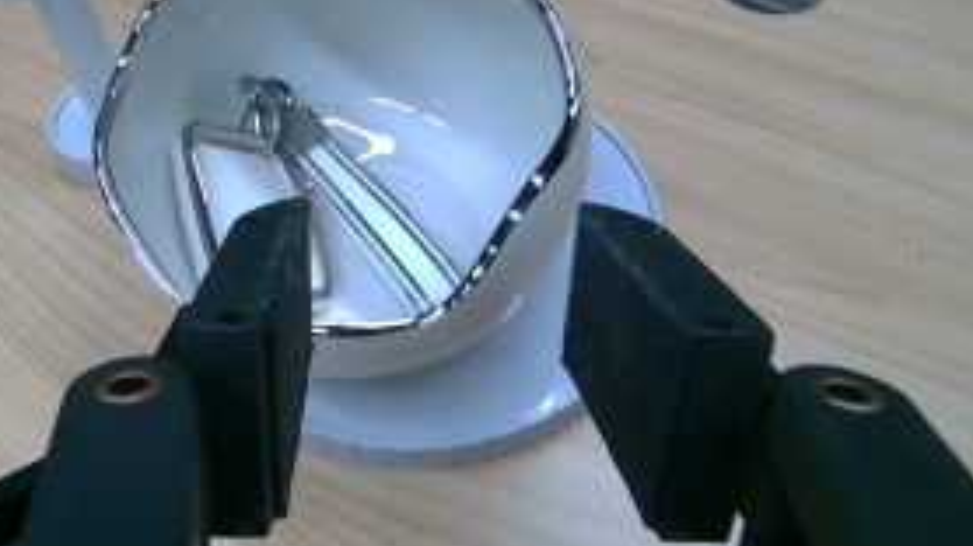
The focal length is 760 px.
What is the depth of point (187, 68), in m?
0.24
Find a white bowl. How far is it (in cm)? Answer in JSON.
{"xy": [358, 1], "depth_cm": 24.5}
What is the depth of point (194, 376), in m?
0.08
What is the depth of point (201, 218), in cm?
23.0
